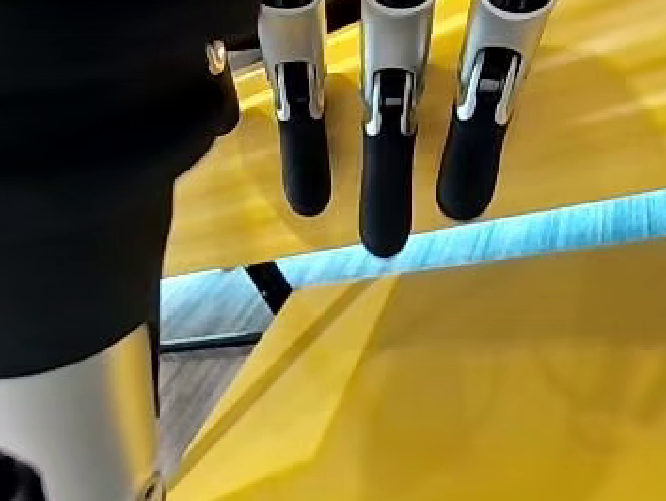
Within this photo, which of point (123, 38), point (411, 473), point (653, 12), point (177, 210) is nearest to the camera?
point (123, 38)

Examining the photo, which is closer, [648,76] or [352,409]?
[648,76]

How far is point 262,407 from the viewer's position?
68.3 cm

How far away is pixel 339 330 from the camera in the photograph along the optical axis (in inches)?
28.72

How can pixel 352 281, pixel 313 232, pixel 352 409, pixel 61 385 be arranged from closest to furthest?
pixel 61 385 < pixel 313 232 < pixel 352 409 < pixel 352 281

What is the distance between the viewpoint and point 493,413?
50.9 centimetres

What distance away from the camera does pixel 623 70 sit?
0.371ft

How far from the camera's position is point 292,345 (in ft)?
2.475

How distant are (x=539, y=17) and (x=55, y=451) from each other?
3.90 inches

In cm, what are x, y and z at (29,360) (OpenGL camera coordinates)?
(-3.5, -1.3, -7.0)

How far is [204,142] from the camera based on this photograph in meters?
0.067

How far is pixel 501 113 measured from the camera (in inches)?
4.71

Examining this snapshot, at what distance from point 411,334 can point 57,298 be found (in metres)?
0.604

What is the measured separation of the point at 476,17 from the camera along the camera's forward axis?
103 millimetres

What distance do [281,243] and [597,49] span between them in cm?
10.5

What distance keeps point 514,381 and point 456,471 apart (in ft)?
0.316

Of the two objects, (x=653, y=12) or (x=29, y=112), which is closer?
(x=29, y=112)

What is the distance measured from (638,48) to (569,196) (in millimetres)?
35

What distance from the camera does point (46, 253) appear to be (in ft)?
0.206

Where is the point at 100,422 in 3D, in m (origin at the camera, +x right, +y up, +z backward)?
(-0.030, -0.022, -0.079)

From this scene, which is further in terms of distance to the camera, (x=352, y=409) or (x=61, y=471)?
(x=352, y=409)

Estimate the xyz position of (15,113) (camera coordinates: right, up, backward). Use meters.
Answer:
(-0.028, 0.012, -0.054)

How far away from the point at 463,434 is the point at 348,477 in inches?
4.40
